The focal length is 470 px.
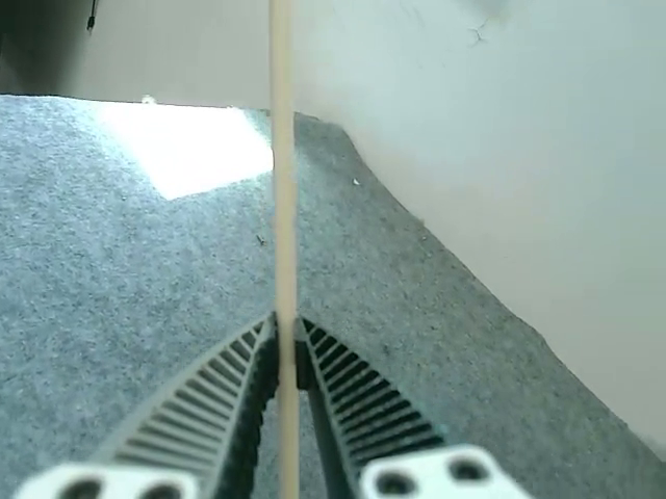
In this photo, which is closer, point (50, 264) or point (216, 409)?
point (216, 409)

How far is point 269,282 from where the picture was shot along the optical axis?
280mm

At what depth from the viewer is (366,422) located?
0.09 metres

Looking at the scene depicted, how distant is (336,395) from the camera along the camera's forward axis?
0.311 feet

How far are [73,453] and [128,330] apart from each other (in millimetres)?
57

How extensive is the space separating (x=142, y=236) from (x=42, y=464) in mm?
116

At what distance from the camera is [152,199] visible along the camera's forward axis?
0.27m

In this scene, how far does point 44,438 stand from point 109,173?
5.63 inches

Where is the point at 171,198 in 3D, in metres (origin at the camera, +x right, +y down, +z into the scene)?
(-0.091, -0.028, 0.278)

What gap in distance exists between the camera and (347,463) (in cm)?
7.9

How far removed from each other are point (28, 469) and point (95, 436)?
25 mm

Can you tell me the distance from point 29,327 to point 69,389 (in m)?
0.03

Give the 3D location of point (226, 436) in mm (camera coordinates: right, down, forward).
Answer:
(-18, 33, 84)

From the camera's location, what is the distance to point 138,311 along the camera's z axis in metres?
0.23

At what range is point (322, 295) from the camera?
0.971 feet

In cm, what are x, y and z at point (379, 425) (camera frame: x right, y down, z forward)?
(1.0, 3.3, 8.7)

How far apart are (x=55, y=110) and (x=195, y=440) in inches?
10.09

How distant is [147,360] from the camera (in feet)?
0.72

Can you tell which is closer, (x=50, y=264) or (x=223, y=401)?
(x=223, y=401)

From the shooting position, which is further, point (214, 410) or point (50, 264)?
point (50, 264)

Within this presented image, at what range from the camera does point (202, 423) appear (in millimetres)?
86
